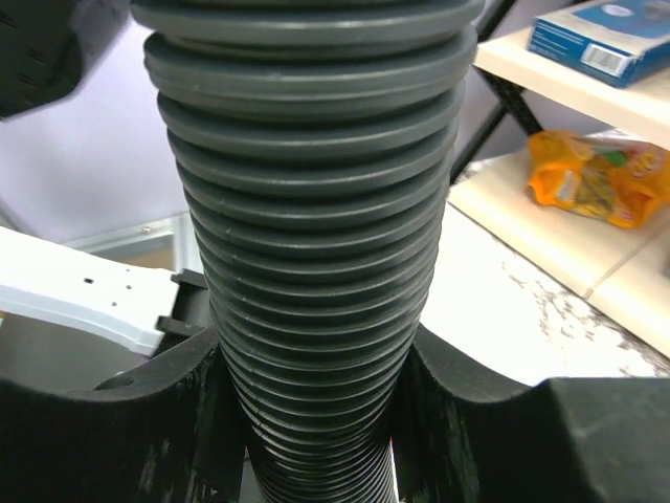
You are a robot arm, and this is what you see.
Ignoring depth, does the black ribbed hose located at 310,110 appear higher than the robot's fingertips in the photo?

Yes.

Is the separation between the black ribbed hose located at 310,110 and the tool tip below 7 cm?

No.

